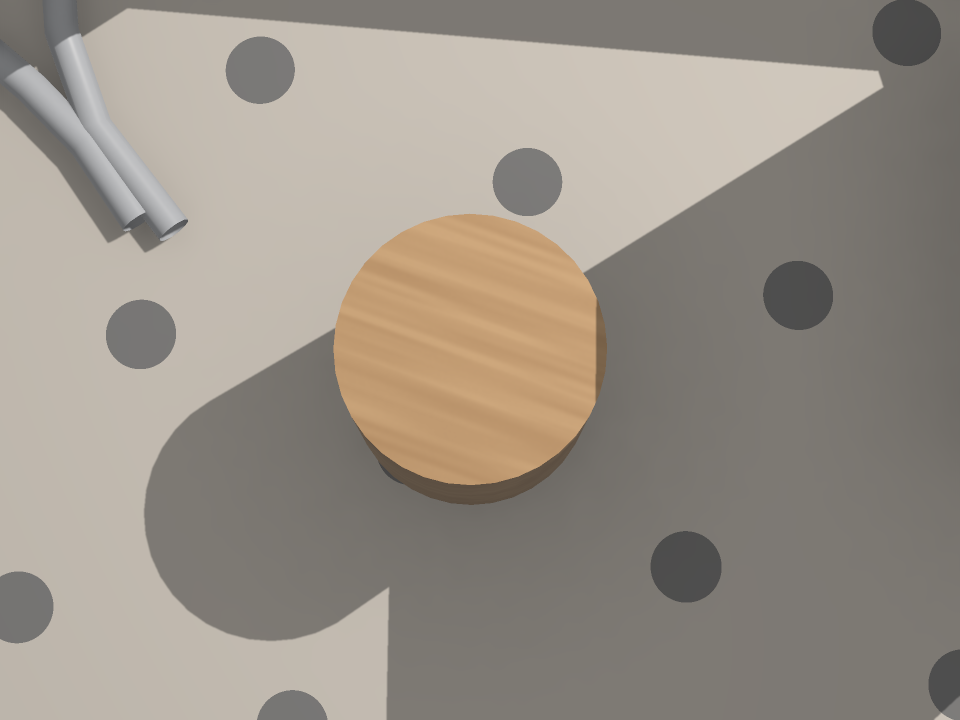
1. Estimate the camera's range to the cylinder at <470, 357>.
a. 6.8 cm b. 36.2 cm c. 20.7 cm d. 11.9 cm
b
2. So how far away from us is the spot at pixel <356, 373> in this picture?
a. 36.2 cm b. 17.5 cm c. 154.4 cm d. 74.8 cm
a
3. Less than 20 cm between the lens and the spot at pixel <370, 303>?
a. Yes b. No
b
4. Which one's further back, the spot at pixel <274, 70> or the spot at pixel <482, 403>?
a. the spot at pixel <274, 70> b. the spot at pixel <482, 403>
a
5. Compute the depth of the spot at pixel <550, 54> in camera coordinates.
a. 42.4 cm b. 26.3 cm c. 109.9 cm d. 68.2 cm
a
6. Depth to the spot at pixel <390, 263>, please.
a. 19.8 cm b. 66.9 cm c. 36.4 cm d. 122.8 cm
c
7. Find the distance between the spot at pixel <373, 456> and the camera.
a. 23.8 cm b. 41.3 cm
b
